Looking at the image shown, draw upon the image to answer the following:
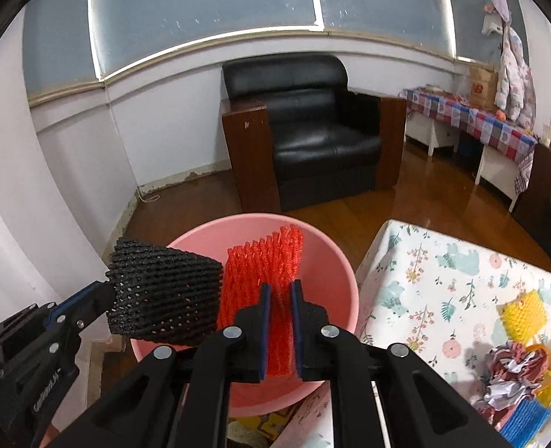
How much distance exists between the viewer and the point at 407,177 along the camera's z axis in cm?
132.5

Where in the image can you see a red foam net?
(267, 267)

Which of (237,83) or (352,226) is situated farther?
(237,83)

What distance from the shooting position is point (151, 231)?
120.7 centimetres

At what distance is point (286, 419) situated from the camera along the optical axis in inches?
10.24

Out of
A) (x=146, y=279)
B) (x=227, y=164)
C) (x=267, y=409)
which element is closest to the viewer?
(x=267, y=409)

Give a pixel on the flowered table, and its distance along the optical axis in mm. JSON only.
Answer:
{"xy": [426, 282], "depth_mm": 206}

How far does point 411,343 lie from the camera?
0.16 m

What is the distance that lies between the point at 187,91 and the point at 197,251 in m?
1.46

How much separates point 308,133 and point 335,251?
991 millimetres

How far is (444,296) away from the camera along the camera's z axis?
7.37 inches

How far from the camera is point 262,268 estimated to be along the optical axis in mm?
138

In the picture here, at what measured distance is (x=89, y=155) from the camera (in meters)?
0.95

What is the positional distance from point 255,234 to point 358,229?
2.711 feet

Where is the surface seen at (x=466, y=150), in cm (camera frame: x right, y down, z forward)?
(178.7, -70.6, 148.7)

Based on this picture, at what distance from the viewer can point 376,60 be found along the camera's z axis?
135.2cm

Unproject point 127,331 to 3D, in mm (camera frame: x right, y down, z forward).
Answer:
(-102, 72, 118)

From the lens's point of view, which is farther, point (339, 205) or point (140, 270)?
point (339, 205)

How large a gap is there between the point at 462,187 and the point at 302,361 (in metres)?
1.73
